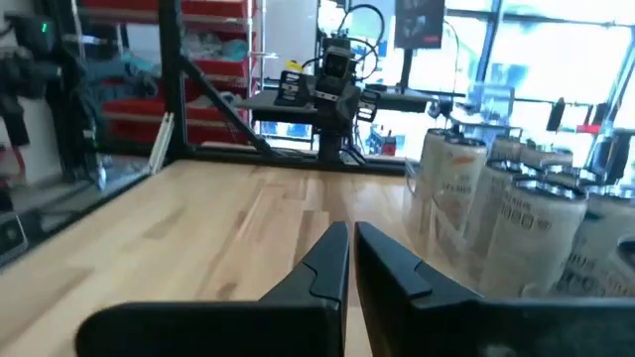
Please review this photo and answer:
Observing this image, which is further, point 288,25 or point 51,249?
point 288,25

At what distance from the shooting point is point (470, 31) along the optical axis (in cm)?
347.3

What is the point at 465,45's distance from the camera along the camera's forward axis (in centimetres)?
350.3

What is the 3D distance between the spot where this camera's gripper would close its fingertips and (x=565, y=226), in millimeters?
216

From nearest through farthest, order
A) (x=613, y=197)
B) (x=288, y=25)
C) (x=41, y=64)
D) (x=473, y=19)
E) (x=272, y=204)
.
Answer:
(x=613, y=197) < (x=272, y=204) < (x=41, y=64) < (x=288, y=25) < (x=473, y=19)

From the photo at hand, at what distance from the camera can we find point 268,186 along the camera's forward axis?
645 mm

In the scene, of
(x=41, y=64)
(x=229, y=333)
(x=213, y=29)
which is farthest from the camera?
(x=213, y=29)

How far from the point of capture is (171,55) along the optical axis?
0.685m

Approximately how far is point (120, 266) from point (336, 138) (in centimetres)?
50.3

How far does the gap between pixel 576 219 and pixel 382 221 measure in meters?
0.317

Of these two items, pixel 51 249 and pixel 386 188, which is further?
pixel 386 188

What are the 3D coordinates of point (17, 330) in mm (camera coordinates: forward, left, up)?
(280, 270, -134)

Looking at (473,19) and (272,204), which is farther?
(473,19)

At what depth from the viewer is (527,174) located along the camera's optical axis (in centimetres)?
29.3

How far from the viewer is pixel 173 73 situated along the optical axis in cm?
69.8

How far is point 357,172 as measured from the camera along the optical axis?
2.528ft

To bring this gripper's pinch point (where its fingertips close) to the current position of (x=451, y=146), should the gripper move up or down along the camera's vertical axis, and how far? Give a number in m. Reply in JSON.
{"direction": "up", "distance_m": 0.060}

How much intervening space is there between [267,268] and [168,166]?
0.446 meters

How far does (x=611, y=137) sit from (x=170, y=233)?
127.93 inches

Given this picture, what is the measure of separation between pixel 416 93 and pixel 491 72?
2.764m

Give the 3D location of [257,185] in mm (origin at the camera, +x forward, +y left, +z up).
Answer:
(646, 136, -15)

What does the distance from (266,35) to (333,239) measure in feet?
10.404

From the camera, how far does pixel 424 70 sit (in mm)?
3492

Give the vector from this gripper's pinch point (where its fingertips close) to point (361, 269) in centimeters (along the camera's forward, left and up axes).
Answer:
(-1.8, 0.0, -0.7)

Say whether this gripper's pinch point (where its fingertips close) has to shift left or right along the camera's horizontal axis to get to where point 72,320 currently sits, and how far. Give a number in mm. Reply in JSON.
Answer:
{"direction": "left", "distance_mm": 244}

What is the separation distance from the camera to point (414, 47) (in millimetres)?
1375

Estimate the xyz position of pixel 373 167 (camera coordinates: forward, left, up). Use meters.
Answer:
(0.769, -0.116, 0.027)
